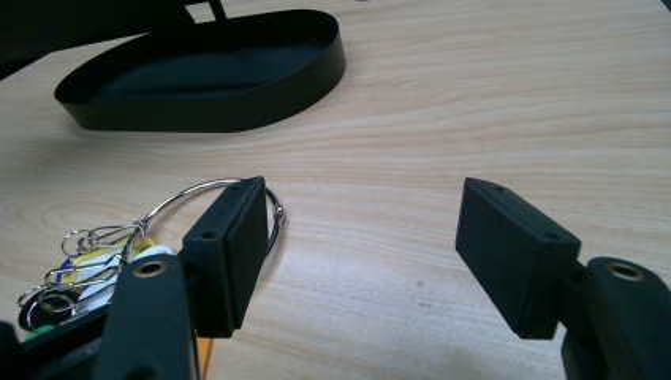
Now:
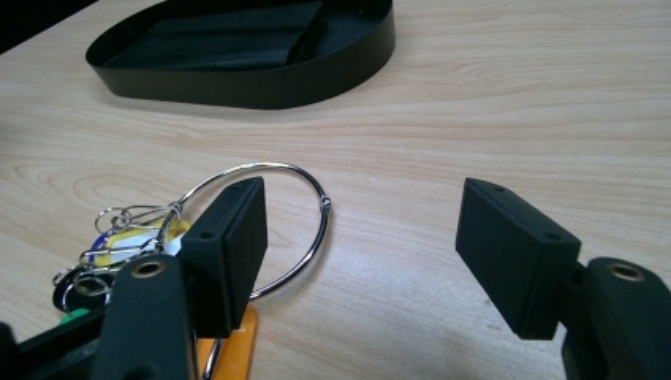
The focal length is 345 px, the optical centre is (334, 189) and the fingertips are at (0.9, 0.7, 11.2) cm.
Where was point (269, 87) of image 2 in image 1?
[229, 111]
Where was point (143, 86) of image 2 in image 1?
[111, 118]
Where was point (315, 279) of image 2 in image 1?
[270, 278]
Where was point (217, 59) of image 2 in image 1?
[182, 89]
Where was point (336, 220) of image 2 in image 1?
[288, 225]
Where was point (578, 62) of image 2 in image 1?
[502, 74]
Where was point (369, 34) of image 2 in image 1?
[321, 56]
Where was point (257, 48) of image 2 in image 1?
[218, 77]
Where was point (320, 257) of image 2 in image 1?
[274, 258]
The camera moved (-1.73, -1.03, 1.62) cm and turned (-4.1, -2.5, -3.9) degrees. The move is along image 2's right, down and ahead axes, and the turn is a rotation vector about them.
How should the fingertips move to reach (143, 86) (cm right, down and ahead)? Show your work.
Match in image 1: (111, 118)
Lens distortion: small
With the camera's turn undone = (111, 118) rotated by (4.1, 2.5, 3.9) degrees = (134, 80)
Parallax in x = 134 − 143 = -9 px, too small to triangulate
Depth ≈ 27.7 cm
Right of the camera ≈ -15.5 cm
Down from the camera ≈ -8.4 cm
From the fingertips = (right, down, depth) − fingertips = (-15.5, -8.4, 27.7) − (0.9, 0.7, 11.2) = (-16.4, -9.1, 16.5) cm
Between the fingers? no
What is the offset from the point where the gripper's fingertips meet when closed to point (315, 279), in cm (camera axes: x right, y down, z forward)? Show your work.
Match in image 1: (270, 278)
Lens distortion: small
With the camera's turn undone = (270, 278) rotated by (4.1, 2.5, 3.9) degrees = (281, 248)
Parallax in x = 281 − 315 = -34 px
Pixels from centre = 281 − 334 = -53 px
Depth = (focal length × move right − pixels from centre × move ahead) / parallax = (345 × (-1.73) − (-53) × 1.62) / (-34) = (-596.85 − (-85.86)) / (-34) = -510.99 / (-34) = 15.0 cm
Right of the camera = (x − centre x) × depth / focal length = (315 − 334) × 15.0 / 345 = -0.8 cm
Down from the camera = (y − centre y) × depth / focal length = (279 − 189) × 15.0 / 345 = 3.9 cm
From the fingertips = (right, down, depth) − fingertips = (-0.8, 3.9, 15.0) − (0.9, 0.7, 11.2) = (-1.7, 3.2, 3.8) cm
Between the fingers? no
